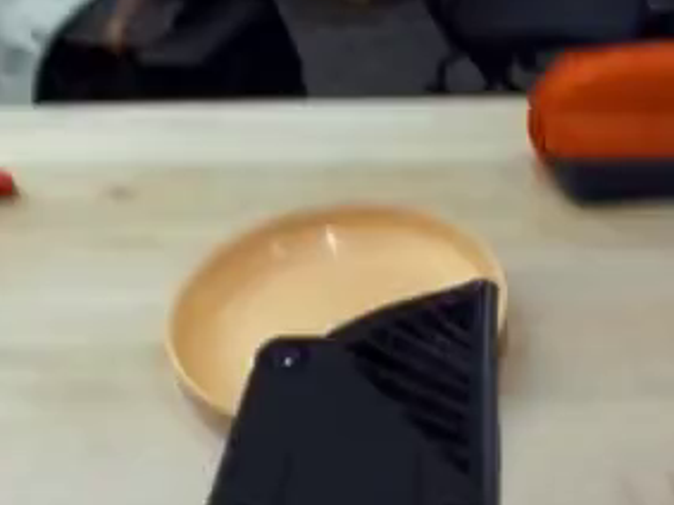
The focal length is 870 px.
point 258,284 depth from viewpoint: 52.3 cm
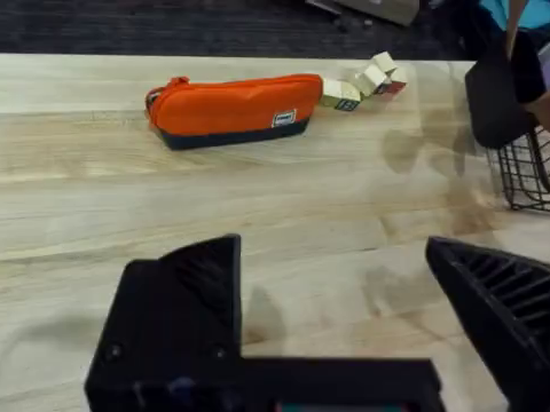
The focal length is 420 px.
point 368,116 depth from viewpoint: 67.4 cm
